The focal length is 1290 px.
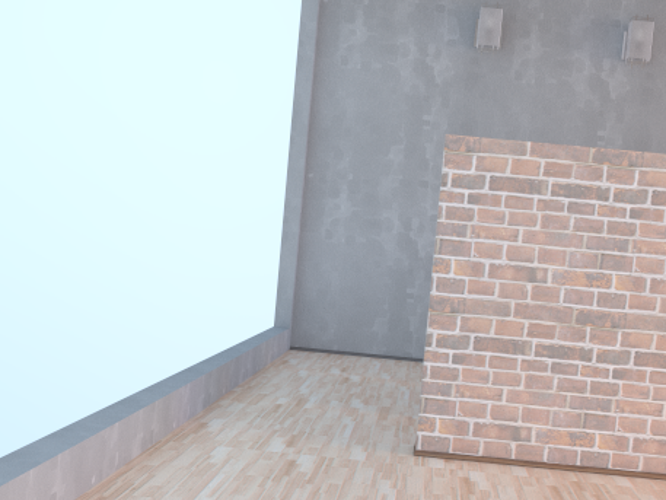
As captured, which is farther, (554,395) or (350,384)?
(350,384)

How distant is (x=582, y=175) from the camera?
4.19m

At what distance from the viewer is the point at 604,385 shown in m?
4.19

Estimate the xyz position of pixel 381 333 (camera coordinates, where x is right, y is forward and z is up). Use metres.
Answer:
(0.30, 7.89, -0.51)

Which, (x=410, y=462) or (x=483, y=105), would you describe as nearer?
(x=410, y=462)

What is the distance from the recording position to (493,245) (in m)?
4.21

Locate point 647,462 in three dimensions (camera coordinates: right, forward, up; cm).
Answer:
(103, 417, -70)

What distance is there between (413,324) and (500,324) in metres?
3.68

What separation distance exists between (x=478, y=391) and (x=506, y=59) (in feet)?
13.1

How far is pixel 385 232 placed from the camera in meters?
7.89

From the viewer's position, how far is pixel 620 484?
4.00 metres

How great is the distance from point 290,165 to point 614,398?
3.97m

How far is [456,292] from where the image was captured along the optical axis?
13.8 ft

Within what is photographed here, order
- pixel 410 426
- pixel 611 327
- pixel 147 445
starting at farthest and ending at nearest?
1. pixel 410 426
2. pixel 611 327
3. pixel 147 445

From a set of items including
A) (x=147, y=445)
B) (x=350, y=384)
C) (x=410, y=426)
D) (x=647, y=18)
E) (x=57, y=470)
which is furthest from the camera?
(x=647, y=18)

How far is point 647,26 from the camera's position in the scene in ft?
24.9

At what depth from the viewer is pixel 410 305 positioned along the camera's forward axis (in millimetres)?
7877

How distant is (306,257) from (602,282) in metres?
3.88

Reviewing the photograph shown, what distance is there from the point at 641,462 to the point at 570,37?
4153 mm

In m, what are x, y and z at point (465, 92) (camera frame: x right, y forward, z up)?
(0.80, 7.86, 0.94)

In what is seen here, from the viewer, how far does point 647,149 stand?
777 cm

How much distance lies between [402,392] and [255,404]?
3.61ft

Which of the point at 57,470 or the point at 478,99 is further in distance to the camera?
the point at 478,99
